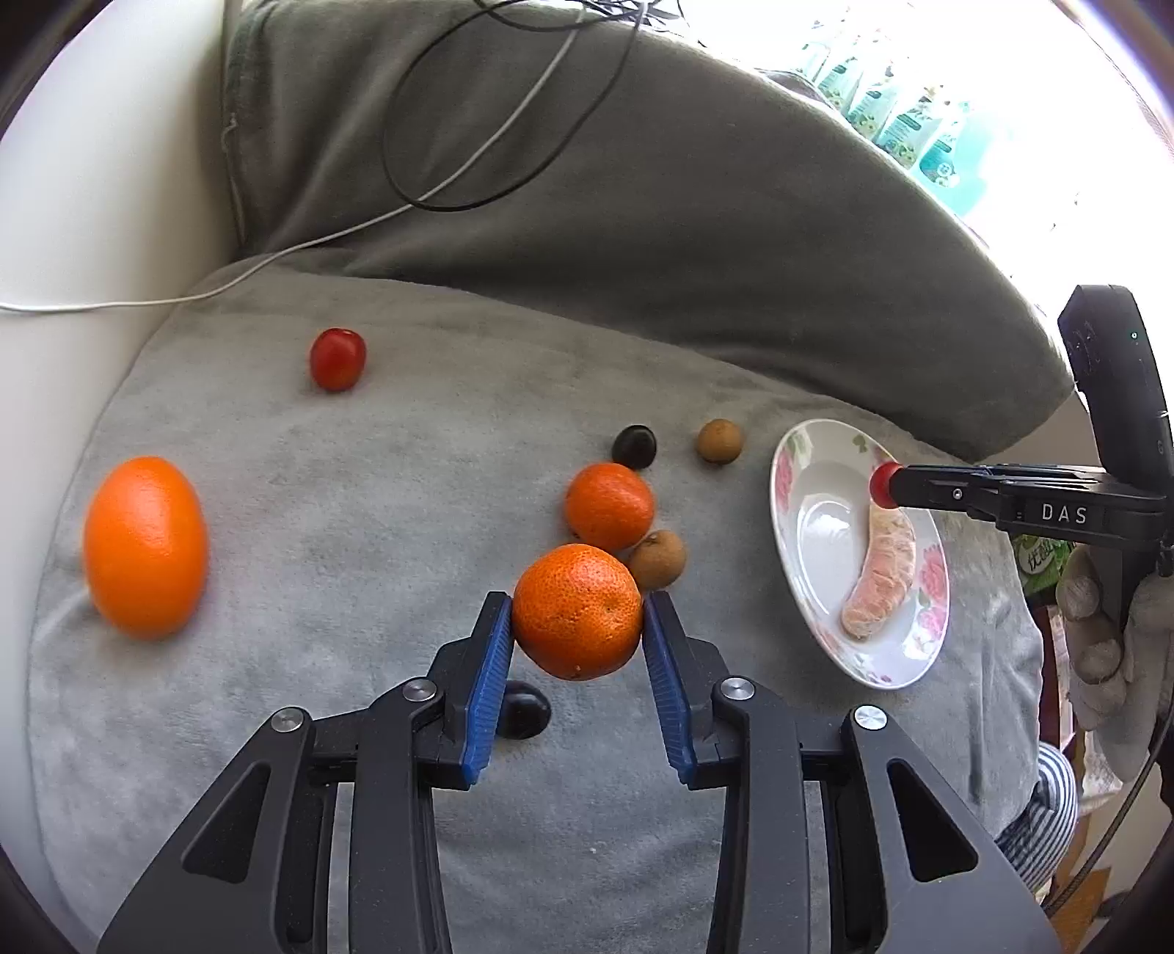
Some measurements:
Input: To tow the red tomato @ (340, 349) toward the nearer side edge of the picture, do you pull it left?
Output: Yes
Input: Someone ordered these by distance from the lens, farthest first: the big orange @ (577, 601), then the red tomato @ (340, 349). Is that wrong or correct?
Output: Wrong
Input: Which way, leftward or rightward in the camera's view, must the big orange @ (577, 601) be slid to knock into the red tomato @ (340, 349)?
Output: Leftward
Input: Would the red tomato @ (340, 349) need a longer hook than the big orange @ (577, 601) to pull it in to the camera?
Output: Yes
